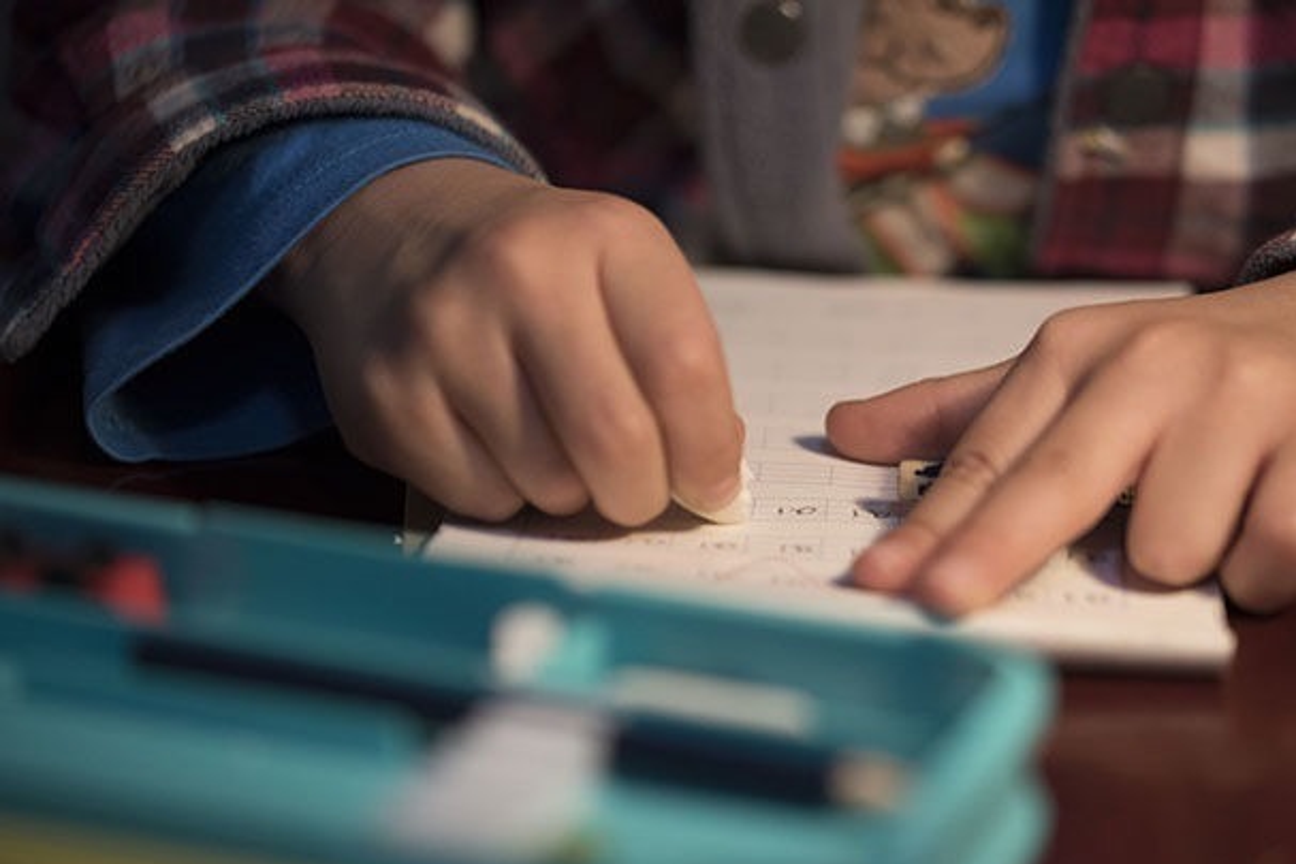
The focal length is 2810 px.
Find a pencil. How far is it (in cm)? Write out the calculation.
Location: (624, 732)
Edges: (137, 643), (899, 790)
Size in the image = sqrt((899 - 137)^2 + (790 - 643)^2) = 776 px
True size ≈ 11.9 cm
Depth = focal length * true size / size in the image = 2810 * 11.9 / 776 = 43.1 cm
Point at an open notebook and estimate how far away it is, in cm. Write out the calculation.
Location: (861, 502)
Edges: (445, 521), (1220, 598)
Size in the image = sqrt((1220 - 445)^2 + (598 - 521)^2) = 779 px
True size ≈ 16.8 cm
Depth = focal length * true size / size in the image = 2810 * 16.8 / 779 = 60.6 cm
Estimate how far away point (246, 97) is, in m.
0.700
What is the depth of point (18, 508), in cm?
47.6
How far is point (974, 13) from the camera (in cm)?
83.9
